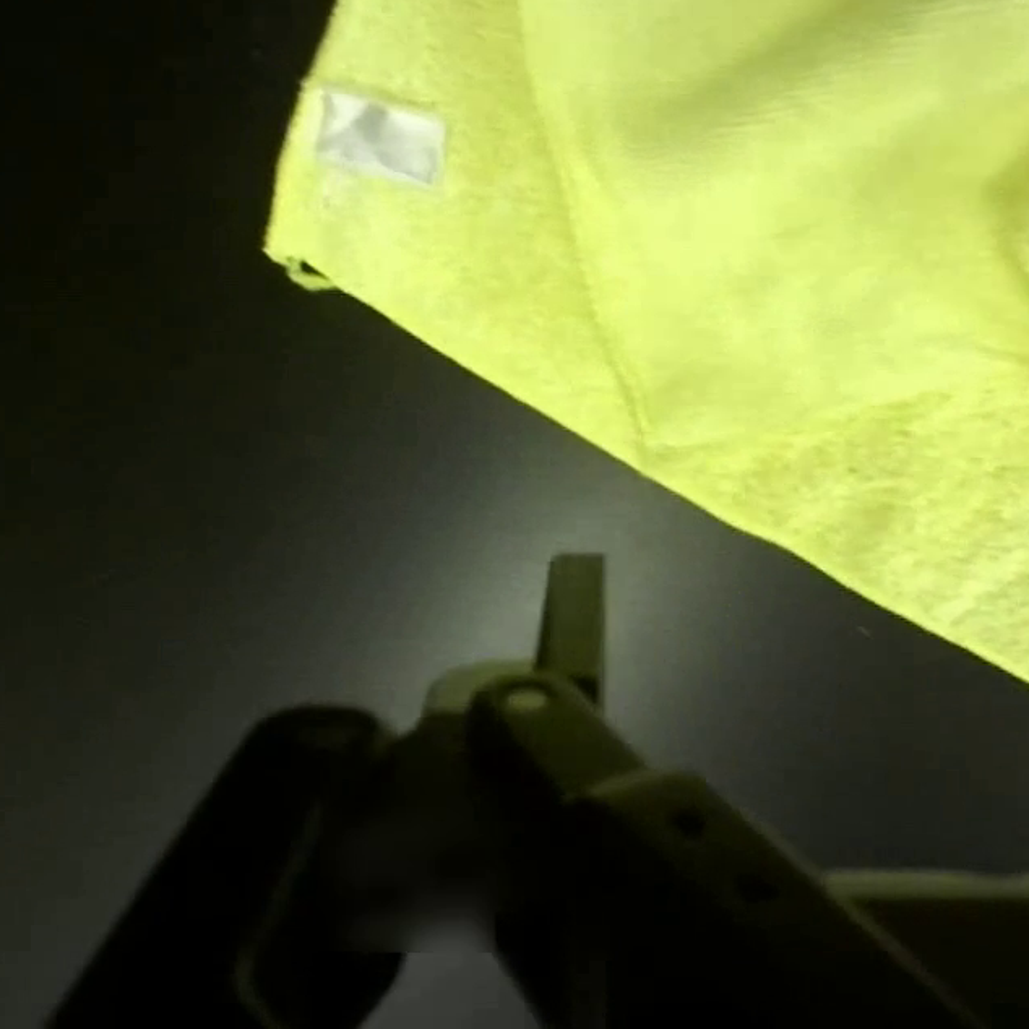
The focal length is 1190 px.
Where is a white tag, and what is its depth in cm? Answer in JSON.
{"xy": [378, 138], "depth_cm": 30.3}
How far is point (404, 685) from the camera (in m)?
0.370
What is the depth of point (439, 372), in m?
0.331
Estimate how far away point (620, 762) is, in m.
0.108
